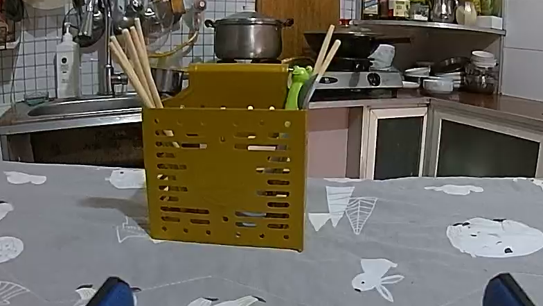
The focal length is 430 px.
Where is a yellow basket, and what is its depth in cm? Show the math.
Pixel: (226, 171)
Endpoints: (144, 153), (306, 161)
Size in the image = sqrt((306 - 144)^2 + (161 - 153)^2) = 162 px
True size: about 15.1 cm
Depth = focal length * true size / size in the image = 430 * 15.1 / 162 = 40.1 cm
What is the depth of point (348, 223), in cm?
44.7
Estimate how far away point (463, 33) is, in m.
2.017
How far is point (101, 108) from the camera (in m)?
1.319
